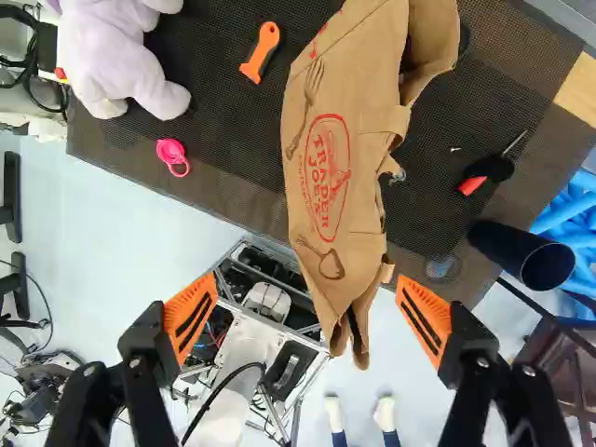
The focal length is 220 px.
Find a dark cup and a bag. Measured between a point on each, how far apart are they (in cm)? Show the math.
Dark cup: at (503, 244), depth ≈ 41.0 cm
Bag: at (317, 196), depth ≈ 38.5 cm
Difference across the image ≈ 36.1 cm
Depth difference = 41.0 - 38.5 = 2.5 cm
Total distance = √(difference across the image² + depth difference²) = √(36.1² + 2.5²) = 36.2 cm
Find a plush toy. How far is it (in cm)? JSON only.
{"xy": [116, 56], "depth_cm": 34.8}
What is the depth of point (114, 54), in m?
0.34
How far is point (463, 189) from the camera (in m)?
0.46
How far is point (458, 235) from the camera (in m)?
0.52
